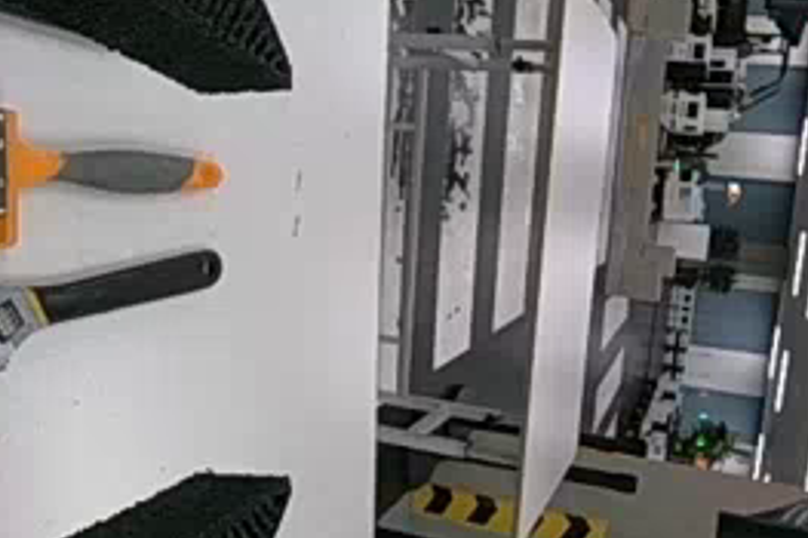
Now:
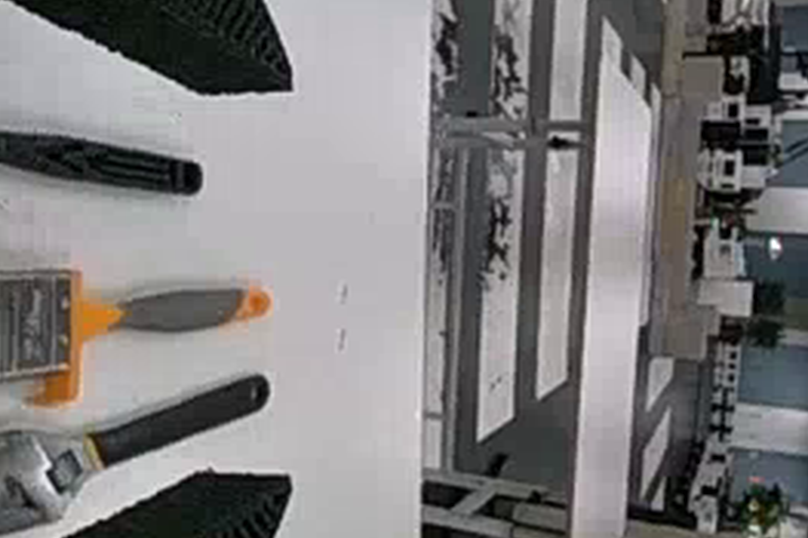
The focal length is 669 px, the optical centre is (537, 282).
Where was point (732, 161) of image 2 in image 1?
[696, 103]
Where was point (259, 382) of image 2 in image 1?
[211, 258]
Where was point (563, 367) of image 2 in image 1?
[520, 301]
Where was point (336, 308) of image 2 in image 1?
[290, 194]
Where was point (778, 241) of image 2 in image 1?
[737, 186]
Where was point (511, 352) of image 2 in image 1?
[469, 282]
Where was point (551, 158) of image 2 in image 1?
[514, 85]
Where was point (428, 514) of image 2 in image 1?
[384, 436]
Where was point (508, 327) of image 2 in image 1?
[467, 258]
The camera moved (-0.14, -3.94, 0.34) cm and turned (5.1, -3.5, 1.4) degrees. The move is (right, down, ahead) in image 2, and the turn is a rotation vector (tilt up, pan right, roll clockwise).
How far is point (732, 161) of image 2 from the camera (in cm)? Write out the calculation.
Match in image 1: (696, 103)
Lens distortion: small
Without the rotation = (696, 103) rotated by (-5.1, 3.5, -1.4) degrees = (733, 159)
Shift in y = 159 - 161 = -2 px, too small to triangulate
Depth ≈ 881.7 cm
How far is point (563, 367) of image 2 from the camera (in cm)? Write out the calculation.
Match in image 1: (520, 301)
Lens distortion: small
Without the rotation = (520, 301) rotated by (-5.1, 3.5, -1.4) degrees = (562, 361)
Shift in y = 361 - 367 = -6 px, too small to triangulate
Depth ≈ 392.0 cm
